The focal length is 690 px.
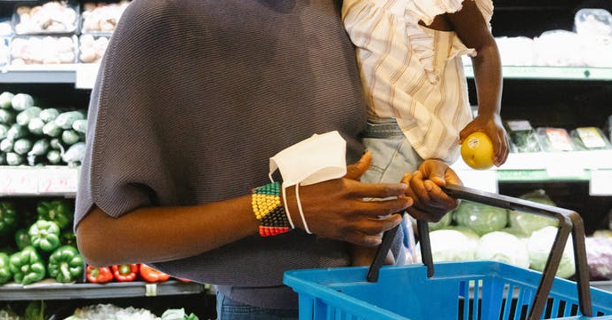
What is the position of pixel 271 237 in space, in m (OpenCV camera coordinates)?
(-0.06, 0.13, 1.17)

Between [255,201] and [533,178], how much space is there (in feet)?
7.58

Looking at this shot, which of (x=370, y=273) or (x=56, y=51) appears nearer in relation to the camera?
(x=370, y=273)

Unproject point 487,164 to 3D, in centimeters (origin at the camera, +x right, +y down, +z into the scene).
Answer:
(32, 1, 130)

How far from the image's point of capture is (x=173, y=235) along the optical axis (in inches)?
40.7

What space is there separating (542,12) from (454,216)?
1.15 metres

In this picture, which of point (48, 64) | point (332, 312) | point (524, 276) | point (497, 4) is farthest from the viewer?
point (497, 4)

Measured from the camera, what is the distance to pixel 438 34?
1406 millimetres

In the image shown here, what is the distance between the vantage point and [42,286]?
117 inches

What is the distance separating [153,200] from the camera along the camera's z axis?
3.62ft

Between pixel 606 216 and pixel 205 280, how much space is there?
298cm

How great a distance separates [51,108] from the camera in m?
3.11

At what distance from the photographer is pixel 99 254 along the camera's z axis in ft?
3.55

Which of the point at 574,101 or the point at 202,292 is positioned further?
the point at 574,101

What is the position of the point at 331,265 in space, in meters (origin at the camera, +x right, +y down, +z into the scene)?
(0.04, 0.18, 1.22)

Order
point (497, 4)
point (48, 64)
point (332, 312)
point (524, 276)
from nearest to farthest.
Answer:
point (332, 312)
point (524, 276)
point (48, 64)
point (497, 4)

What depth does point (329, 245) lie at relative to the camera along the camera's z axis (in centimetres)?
122

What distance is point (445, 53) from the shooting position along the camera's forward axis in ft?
4.67

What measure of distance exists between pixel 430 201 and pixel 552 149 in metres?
2.47

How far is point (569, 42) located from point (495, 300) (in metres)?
2.31

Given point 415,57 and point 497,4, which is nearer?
point 415,57

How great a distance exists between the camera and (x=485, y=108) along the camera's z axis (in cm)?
138

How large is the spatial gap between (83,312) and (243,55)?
240 cm
